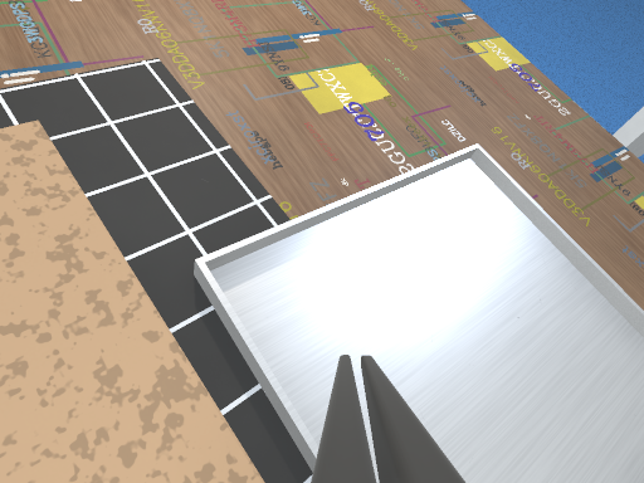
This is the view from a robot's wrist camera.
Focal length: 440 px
<question>What distance is the tray seen at <445, 323> from the camera at? Roughly is fine.</question>
<answer>~24 cm</answer>
<question>Give the depth of point <544, 62> relative to the camera. Roughly is fine.</question>
<answer>~194 cm</answer>
<question>What's farther from the viewpoint: point <135, 237> or point <149, 35>?</question>
<answer>point <149, 35></answer>
